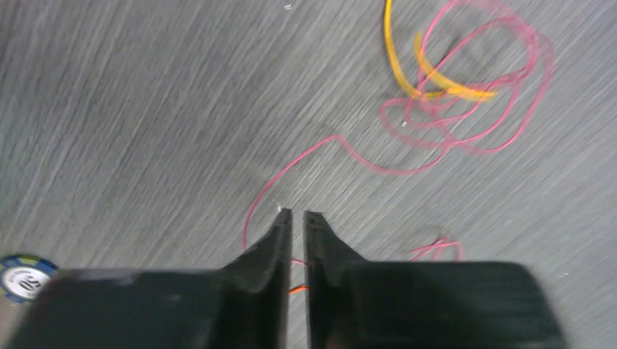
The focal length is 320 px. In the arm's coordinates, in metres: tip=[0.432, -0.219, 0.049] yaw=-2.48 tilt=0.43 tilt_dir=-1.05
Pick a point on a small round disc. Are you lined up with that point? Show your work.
Small round disc: pixel (26, 270)
Spot straight below the gripper: (298, 184)
Error right in the image ≈ -0.164 m
Error up in the image ≈ -0.052 m
Image right, in the arm's axes = (cos(yaw), sin(yaw)) = (cos(-2.48), sin(-2.48)) = (-0.789, -0.614)
Image up, in the arm's axes = (-sin(yaw), cos(yaw)) = (0.614, -0.789)
Move = error right · image right + error up · image up = -0.164 · (-0.789, -0.614) + (-0.052) · (0.614, -0.789) = (0.097, 0.142) m
Goal = tip + move = (0.432, -0.219) + (0.097, 0.142) = (0.529, -0.077) m
Length of the move = √(0.097² + 0.142²) = 0.172 m
Lined up (within 0.02 m)? 0.172 ≥ 0.02, so no
